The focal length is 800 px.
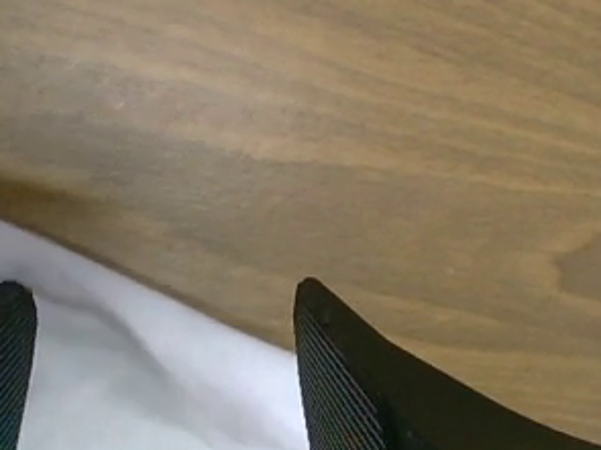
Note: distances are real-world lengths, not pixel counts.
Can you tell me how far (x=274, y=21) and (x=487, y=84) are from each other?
7.3 centimetres

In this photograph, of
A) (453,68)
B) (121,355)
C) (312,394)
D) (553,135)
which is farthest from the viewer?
(553,135)

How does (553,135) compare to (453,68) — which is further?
(553,135)

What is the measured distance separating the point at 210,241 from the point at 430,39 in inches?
3.03

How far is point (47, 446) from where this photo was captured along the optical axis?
17.1cm

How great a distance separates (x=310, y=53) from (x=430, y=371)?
102mm

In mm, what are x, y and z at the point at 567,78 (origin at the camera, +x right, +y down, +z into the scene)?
(76, -43, 241)

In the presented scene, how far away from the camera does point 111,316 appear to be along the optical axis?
0.563 feet

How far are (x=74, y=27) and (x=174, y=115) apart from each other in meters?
0.029

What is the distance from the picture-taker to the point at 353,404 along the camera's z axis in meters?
0.101

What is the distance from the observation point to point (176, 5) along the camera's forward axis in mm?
162

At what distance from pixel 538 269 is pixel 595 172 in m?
0.036

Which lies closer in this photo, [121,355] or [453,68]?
[121,355]

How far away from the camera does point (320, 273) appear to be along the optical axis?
0.674 feet

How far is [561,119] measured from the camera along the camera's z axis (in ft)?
0.804

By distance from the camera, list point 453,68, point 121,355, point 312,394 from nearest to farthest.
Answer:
point 312,394 → point 121,355 → point 453,68

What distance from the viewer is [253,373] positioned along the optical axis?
19.9 cm

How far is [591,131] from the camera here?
0.838ft

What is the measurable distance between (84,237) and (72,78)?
33 millimetres

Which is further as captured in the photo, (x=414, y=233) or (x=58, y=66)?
(x=414, y=233)

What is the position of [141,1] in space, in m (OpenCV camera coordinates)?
(-0.032, -0.045, 0.157)

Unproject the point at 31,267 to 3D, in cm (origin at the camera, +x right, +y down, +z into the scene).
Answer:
(-5.5, 0.9, 15.8)

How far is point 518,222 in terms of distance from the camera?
24.6cm
